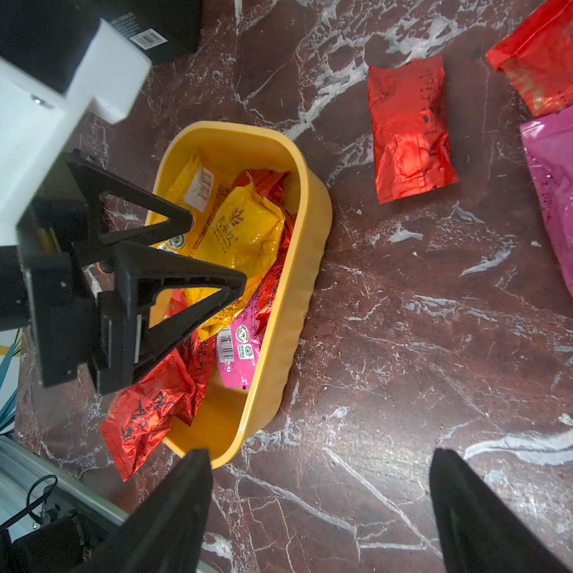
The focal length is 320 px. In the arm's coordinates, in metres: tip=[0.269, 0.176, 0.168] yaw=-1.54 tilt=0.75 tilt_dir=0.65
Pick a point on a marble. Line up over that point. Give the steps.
Marble: pixel (446, 355)
Going straight down, the gripper lands at: (423, 382)
Error right in the image ≈ 0.016 m
Error up in the image ≈ 0.020 m
Image right, in the arm's axes = (cos(yaw), sin(yaw)) = (cos(-1.54), sin(-1.54)) = (0.031, -1.000)
Image up, in the arm's axes = (-sin(yaw), cos(yaw)) = (1.000, 0.031)
Move = error right × image right + error up × image up = 0.016 × (0.031, -1.000) + 0.020 × (1.000, 0.031) = (0.020, -0.015) m
New position = tip + move = (0.269, 0.176) + (0.020, -0.015) = (0.289, 0.161) m
Length of the move = √(0.020² + (-0.015)²) = 0.025 m
Lined up to begin with (within 0.02 m)? 0.025 ≥ 0.02, so no
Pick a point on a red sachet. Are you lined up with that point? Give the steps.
Red sachet: pixel (414, 168)
Going straight down, the gripper lands at: (423, 382)
Error right in the image ≈ 0.003 m
Error up in the image ≈ 0.139 m
Image right, in the arm's axes = (cos(yaw), sin(yaw)) = (cos(-1.54), sin(-1.54)) = (0.031, -1.000)
Image up, in the arm's axes = (-sin(yaw), cos(yaw)) = (1.000, 0.031)
Move = error right × image right + error up × image up = 0.003 × (0.031, -1.000) + 0.139 × (1.000, 0.031) = (0.139, 0.001) m
New position = tip + move = (0.269, 0.176) + (0.139, 0.001) = (0.408, 0.177) m
Length of the move = √(0.139² + 0.001²) = 0.139 m
Lined up (within 0.02 m)? 0.139 ≥ 0.02, so no
